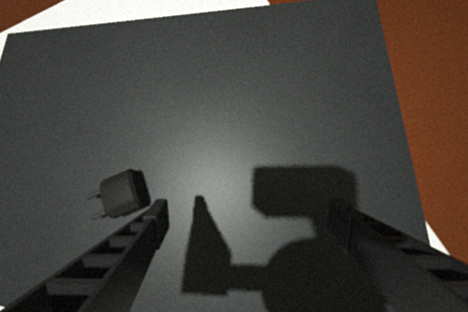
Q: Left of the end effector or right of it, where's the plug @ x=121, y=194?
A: left
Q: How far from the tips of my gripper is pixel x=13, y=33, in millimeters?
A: 367 mm
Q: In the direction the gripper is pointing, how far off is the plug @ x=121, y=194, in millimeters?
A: 42 mm
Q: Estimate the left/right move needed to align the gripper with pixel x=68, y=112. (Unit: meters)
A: left: 0.187 m
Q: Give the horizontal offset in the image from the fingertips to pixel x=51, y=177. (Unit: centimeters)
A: left: 19.2 cm
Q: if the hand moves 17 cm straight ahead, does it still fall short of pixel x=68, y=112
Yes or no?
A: no
